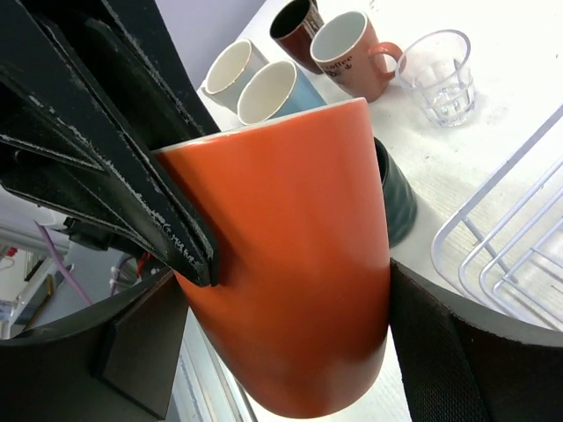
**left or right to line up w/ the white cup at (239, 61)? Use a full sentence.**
The white cup at (239, 61) is positioned to the gripper's left.

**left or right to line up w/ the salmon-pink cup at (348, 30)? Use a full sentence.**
The salmon-pink cup at (348, 30) is positioned to the gripper's right.

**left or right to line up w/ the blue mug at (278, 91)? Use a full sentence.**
The blue mug at (278, 91) is positioned to the gripper's left.

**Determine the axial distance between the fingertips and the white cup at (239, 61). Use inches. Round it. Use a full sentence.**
The white cup at (239, 61) lies ahead of the gripper tips, along the gripper axis, by 14 in.

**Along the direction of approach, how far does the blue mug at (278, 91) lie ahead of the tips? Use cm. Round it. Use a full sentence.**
Along where the gripper points, the separation between its tips and the blue mug at (278, 91) is 27 cm.

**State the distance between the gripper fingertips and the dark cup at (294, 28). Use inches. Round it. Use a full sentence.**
From the end effector fingertips to the dark cup at (294, 28) it is 16 in.

